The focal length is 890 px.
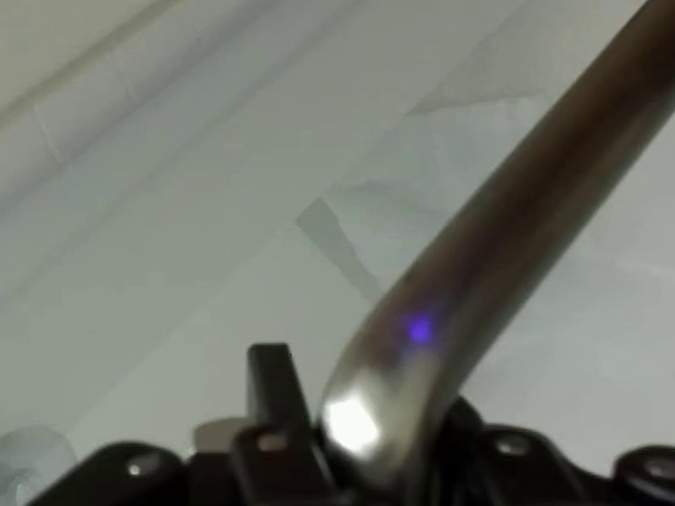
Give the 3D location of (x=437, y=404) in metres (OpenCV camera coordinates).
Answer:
(0.015, 0.023, 0.138)

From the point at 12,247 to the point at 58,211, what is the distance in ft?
0.204

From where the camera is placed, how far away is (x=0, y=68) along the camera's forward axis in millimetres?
793

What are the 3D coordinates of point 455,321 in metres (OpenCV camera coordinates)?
(0.018, 0.011, 0.142)

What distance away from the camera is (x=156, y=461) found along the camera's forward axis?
0.116 m

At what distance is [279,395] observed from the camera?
0.471 feet

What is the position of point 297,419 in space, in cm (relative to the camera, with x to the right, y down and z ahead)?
(-0.6, 2.5, 13.6)

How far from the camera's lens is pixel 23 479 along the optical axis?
0.911 meters

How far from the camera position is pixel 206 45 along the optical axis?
3.248ft

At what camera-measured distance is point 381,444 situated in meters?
0.132

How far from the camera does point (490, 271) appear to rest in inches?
5.78

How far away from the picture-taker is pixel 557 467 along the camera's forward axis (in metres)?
0.128

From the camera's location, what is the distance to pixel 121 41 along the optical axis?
89.5 cm

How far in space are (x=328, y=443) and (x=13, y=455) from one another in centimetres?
85.4
